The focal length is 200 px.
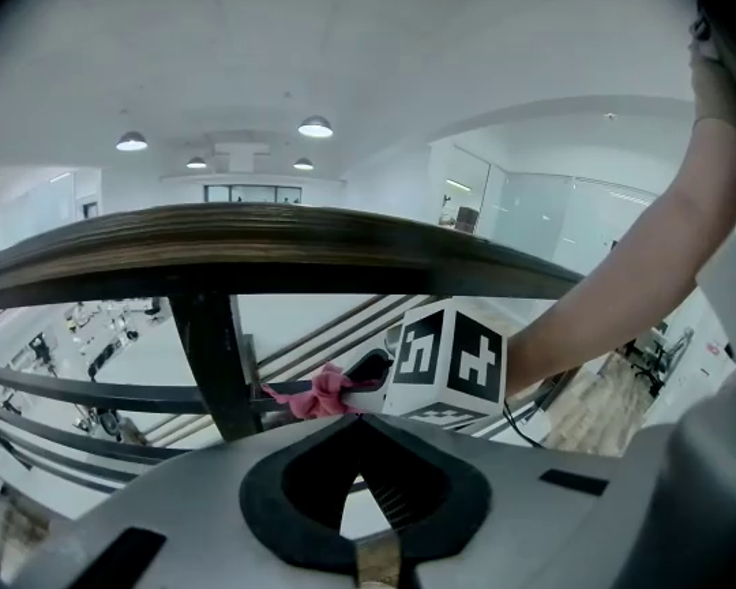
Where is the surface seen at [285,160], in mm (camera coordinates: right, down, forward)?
(-2526, -4280, 5709)

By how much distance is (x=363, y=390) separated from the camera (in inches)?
8.81

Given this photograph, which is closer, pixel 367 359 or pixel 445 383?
pixel 445 383

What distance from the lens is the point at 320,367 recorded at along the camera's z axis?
2.152m

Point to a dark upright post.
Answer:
[213, 363]

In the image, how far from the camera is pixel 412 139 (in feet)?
8.818

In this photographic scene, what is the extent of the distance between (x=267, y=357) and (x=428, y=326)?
7.035 ft

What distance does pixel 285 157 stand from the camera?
561.9 centimetres

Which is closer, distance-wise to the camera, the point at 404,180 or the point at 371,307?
the point at 371,307

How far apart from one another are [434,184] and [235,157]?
5226 mm

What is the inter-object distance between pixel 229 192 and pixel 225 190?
0.185 meters

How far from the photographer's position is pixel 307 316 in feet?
6.270

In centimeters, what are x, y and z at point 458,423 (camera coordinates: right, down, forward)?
(7.5, 10.3, 14.3)

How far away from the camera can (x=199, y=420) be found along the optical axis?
186.3cm

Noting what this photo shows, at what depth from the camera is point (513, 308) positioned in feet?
10.944

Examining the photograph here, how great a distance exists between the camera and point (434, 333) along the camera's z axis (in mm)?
141

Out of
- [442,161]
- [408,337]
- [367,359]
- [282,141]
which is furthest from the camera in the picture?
[282,141]

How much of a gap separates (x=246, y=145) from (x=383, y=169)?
150.51 inches
